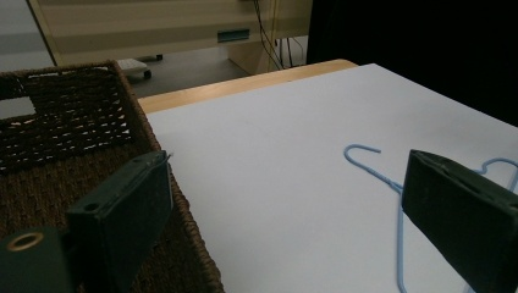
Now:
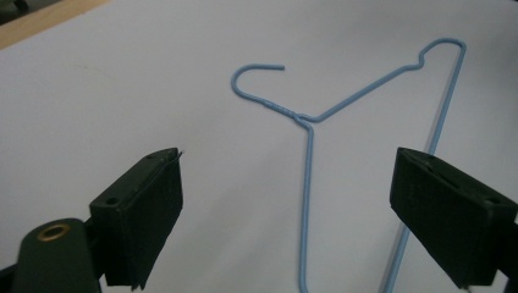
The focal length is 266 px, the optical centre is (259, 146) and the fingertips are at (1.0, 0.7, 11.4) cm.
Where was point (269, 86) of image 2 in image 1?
[370, 160]
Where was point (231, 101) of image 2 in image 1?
[343, 164]
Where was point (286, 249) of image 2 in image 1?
[387, 259]
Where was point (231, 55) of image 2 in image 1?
[343, 136]
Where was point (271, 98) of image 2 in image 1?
[373, 167]
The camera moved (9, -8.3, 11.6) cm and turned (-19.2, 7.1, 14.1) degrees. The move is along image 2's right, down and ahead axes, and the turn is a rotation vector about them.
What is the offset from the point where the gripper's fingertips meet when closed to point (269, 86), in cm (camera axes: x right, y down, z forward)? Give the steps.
In image 1: (370, 160)
Lens distortion: small
Without the rotation = (370, 160) rotated by (19.2, -7.1, -14.1) degrees = (327, 47)
Disparity in x = 327 − 269 = 58 px
Pixels from centre = 327 − 259 = 68 px
Depth = (focal length × move right − pixels from centre × move ahead) / disparity = (266 × 9 − 68 × 11.6) / 58 = (2394 − 788.8) / 58 = 1605.2 / 58 = 27.7 cm
Right of the camera = (x − centre x) × depth / focal length = (269 − 259) × 27.7 / 266 = 1.0 cm
Down from the camera = (y − centre y) × depth / focal length = (86 − 146) × 27.7 / 266 = -6.2 cm
From the fingertips = (right, down, depth) − fingertips = (1.0, -6.2, 27.7) − (1.0, 0.7, 11.4) = (0.0, -6.9, 16.3) cm
Is that point where the fingertips would close? no
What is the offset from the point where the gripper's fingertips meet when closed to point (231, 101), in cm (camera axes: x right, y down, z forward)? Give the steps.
In image 1: (343, 164)
Lens distortion: small
Without the rotation = (343, 164) rotated by (19.2, -7.1, -14.1) degrees = (302, 57)
Disparity in x = 302 − 231 = 71 px
Pixels from centre = 302 − 259 = 43 px
Depth = (focal length × move right − pixels from centre × move ahead) / disparity = (266 × 9 − 43 × 11.6) / 71 = (2394 − 498.8) / 71 = 1895.2 / 71 = 26.7 cm
Right of the camera = (x − centre x) × depth / focal length = (231 − 259) × 26.7 / 266 = -2.8 cm
Down from the camera = (y − centre y) × depth / focal length = (101 − 146) × 26.7 / 266 = -4.5 cm
From the fingertips = (right, down, depth) − fingertips = (-2.8, -4.5, 26.7) − (1.0, 0.7, 11.4) = (-3.8, -5.2, 15.3) cm
Is that point where the fingertips would close? no
